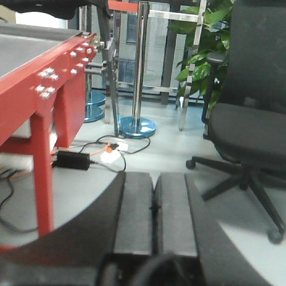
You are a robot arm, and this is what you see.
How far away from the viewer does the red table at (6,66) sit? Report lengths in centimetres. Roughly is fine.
62 centimetres.
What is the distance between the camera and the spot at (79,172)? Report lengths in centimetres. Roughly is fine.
163 centimetres.
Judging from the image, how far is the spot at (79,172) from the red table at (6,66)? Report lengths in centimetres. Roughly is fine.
105 centimetres.
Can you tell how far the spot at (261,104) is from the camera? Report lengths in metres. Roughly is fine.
1.49 metres.
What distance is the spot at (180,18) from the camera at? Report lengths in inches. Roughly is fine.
71 inches.
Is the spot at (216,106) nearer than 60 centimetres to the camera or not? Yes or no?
No.
